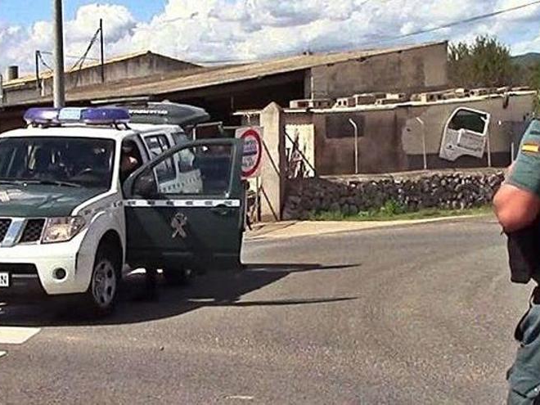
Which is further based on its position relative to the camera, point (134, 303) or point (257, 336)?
point (134, 303)

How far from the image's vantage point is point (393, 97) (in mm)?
29213

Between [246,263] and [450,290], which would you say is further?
[246,263]

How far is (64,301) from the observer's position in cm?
942

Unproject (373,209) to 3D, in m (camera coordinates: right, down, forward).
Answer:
(2.30, 0.16, 24.33)

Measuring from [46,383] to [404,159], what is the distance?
18.9 m

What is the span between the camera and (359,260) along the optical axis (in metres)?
14.8

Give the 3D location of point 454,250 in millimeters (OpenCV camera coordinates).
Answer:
(2713, 710, 16078)

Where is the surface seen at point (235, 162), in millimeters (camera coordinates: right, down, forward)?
(-340, -393, 10731)

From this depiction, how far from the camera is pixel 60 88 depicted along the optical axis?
749 inches

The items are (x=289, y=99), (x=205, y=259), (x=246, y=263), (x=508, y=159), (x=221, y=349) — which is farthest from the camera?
(x=289, y=99)

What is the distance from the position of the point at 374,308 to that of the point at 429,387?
3165 millimetres

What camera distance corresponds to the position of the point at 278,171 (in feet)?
73.4

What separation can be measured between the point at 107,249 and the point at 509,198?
22.7 feet

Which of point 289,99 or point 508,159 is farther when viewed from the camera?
point 289,99

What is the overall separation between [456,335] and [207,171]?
3.26 meters

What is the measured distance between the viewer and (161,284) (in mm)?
12203

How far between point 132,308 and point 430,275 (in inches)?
159

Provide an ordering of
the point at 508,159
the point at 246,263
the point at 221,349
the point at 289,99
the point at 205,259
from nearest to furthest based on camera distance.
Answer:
1. the point at 221,349
2. the point at 205,259
3. the point at 246,263
4. the point at 508,159
5. the point at 289,99

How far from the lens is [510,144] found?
87.9 feet

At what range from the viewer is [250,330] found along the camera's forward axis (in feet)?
30.4

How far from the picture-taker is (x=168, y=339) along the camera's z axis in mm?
8823

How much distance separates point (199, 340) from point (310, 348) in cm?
95
